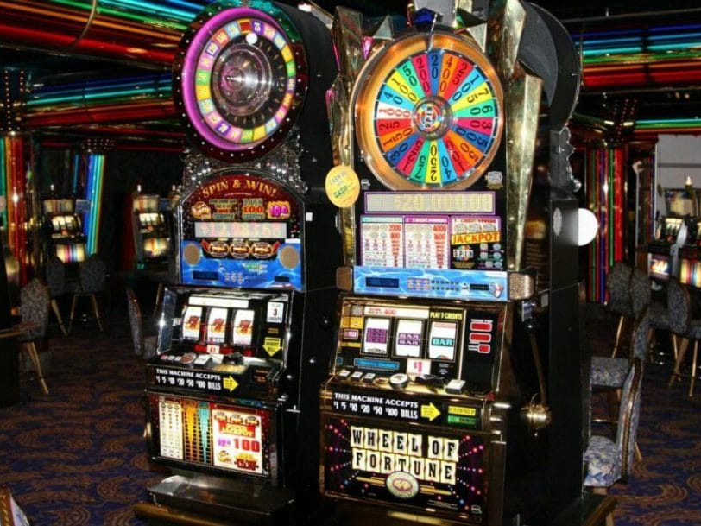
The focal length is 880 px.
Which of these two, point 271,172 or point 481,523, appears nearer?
point 481,523

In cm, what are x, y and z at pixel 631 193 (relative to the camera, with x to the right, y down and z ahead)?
(441, -108, 1377)

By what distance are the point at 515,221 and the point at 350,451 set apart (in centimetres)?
107

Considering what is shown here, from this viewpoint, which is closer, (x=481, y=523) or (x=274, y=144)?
(x=481, y=523)

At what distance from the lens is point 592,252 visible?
39.3 feet

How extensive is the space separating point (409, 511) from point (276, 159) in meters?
1.64

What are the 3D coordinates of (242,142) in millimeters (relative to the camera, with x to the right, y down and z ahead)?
(-492, -549, 4004)

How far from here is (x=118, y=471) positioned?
212 inches

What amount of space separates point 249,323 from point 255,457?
587mm

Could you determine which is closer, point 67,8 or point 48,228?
point 67,8

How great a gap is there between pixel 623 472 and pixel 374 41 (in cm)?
202

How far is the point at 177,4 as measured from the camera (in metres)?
5.01

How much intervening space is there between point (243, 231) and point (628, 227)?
9.96 metres

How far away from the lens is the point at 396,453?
10.7 ft

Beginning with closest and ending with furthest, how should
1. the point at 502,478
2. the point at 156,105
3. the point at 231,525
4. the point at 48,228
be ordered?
1. the point at 502,478
2. the point at 231,525
3. the point at 156,105
4. the point at 48,228

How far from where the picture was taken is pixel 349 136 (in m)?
3.47

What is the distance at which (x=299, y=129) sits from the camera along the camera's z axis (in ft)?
12.9

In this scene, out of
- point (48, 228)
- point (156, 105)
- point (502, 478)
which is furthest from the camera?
point (48, 228)

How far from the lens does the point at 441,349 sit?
325 centimetres

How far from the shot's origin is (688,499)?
4.78 m

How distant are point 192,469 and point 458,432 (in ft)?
4.91

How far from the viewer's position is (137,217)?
44.2 feet

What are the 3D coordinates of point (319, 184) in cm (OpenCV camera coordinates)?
(-14, -36, 405)
